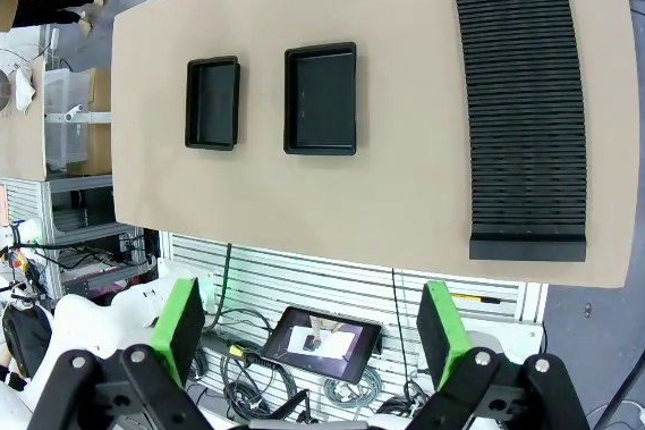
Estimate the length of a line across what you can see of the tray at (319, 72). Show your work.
Actual span: about 12.8 cm
Edge pixels: (285, 98), (355, 98)
Span in the image = 355 - 285 = 70 px
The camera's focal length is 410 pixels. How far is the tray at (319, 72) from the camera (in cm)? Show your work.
Depth = focal length * actual span / span in the image = 410 * 12.8 / 70 = 75.0 cm
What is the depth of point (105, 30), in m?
2.442
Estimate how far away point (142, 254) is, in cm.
221.0
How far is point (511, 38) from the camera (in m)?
0.523
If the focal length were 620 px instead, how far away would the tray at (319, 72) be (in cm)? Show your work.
Depth = focal length * actual span / span in the image = 620 * 12.8 / 70 = 113.4 cm
